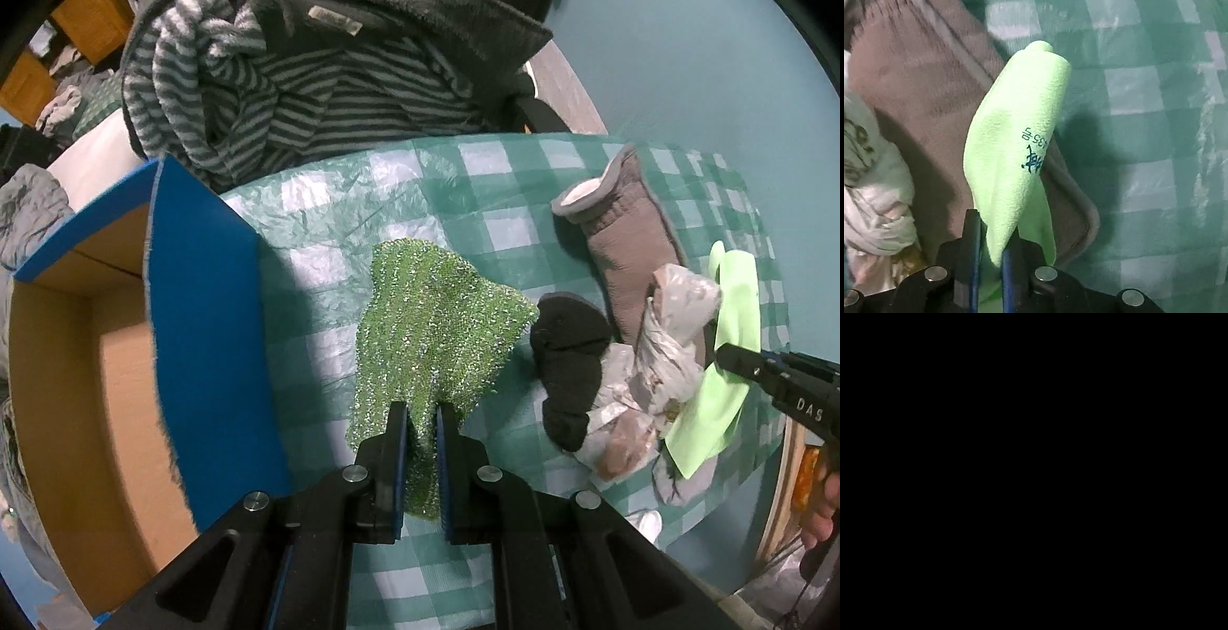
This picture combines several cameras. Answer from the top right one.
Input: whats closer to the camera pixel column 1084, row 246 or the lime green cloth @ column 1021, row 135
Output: The lime green cloth @ column 1021, row 135.
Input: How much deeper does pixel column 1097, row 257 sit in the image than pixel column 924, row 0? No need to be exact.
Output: Approx. 3cm.
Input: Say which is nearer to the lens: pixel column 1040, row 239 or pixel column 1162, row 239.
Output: Pixel column 1040, row 239.
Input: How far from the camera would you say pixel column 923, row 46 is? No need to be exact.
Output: Approx. 13cm.
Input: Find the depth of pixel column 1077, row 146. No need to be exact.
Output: Approx. 17cm.
